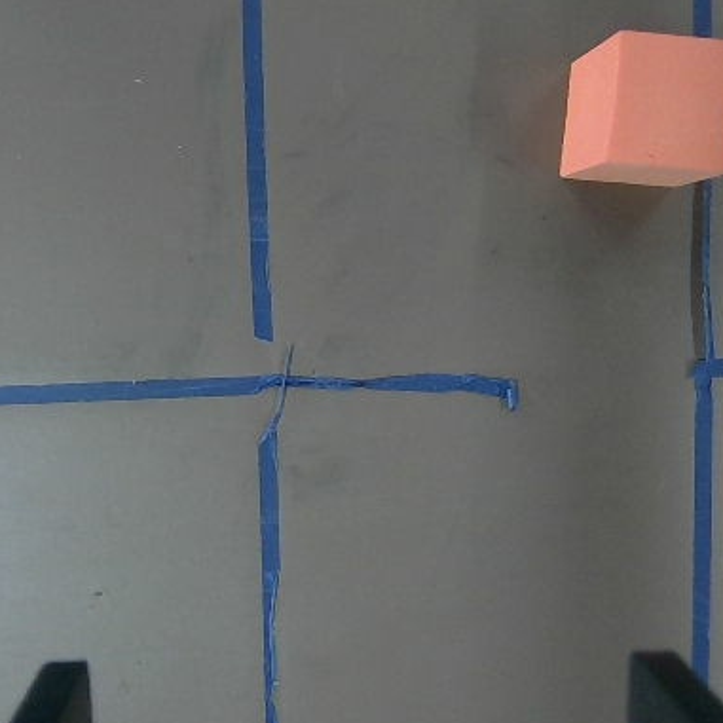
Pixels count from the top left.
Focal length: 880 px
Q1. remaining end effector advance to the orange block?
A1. 25.5 cm.

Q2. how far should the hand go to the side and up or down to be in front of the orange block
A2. Right by 15.0 cm, then up by 15.0 cm.

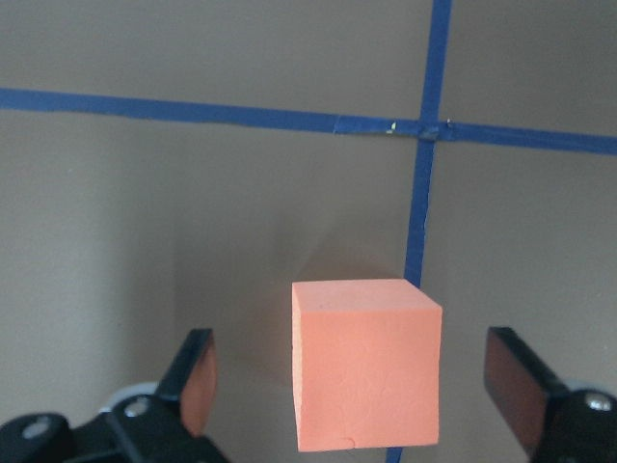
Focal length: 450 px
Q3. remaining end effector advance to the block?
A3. 2.4 cm.

